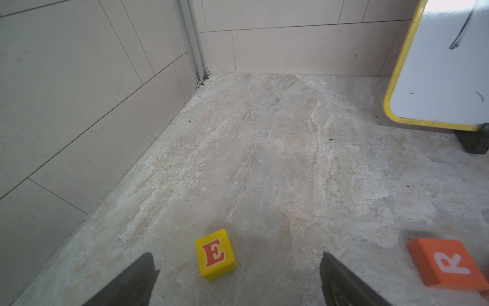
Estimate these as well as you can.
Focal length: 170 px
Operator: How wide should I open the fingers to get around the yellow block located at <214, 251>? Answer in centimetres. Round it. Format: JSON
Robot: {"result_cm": 3}
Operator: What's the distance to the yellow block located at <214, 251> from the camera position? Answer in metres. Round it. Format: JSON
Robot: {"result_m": 0.14}
